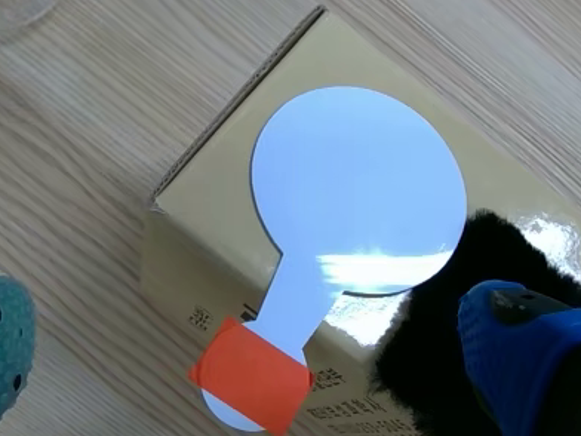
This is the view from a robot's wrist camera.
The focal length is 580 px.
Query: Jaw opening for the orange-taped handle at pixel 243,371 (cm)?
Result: Roughly 2.0 cm
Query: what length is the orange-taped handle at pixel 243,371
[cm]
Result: Roughly 3.0 cm
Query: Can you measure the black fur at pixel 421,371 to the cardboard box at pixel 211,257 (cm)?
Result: Roughly 6.9 cm
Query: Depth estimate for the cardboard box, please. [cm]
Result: Roughly 16.6 cm
